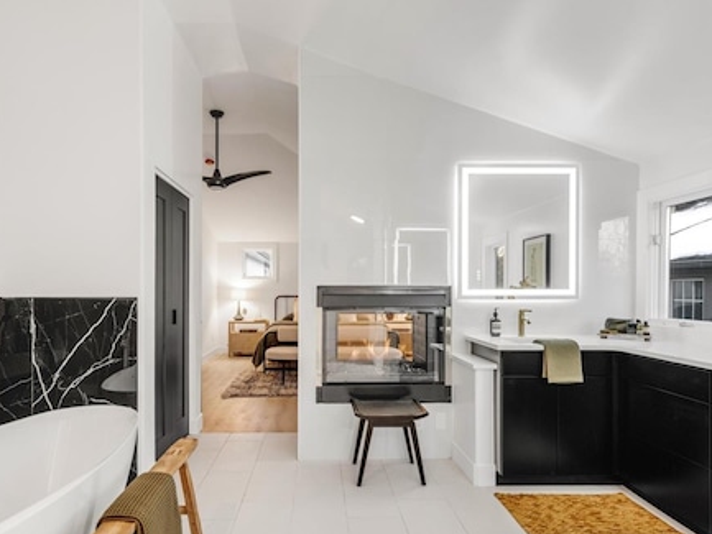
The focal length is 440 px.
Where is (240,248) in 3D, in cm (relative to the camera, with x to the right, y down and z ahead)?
(-235, -35, 869)

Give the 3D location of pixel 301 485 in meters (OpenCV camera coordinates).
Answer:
(-0.37, 1.44, 2.79)

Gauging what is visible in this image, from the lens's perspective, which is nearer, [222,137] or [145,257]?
[145,257]

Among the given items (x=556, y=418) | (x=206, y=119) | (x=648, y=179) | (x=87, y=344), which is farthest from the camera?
(x=206, y=119)

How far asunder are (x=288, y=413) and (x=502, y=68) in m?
3.54

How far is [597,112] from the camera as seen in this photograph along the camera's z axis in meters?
3.10

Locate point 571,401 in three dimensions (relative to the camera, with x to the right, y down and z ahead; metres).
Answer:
(1.37, 0.88, 2.92)

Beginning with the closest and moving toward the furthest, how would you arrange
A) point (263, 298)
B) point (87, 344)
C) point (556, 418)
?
point (87, 344) < point (556, 418) < point (263, 298)

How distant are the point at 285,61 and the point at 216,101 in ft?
4.67

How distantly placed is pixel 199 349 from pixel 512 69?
3.28m

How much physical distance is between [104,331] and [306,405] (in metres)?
1.52

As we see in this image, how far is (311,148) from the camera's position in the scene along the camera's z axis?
3358 millimetres

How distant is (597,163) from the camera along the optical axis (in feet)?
11.8

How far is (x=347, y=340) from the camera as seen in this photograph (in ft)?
11.1

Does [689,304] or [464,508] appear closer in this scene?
[464,508]

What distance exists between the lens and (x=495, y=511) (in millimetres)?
2524

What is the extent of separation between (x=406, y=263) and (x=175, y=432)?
225 centimetres

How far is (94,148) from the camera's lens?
2.48 m

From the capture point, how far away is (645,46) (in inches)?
95.0

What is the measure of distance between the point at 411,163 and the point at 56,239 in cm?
247

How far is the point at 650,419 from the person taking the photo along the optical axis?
2.68m

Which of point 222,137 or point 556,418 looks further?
point 222,137

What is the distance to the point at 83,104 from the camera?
8.17 feet
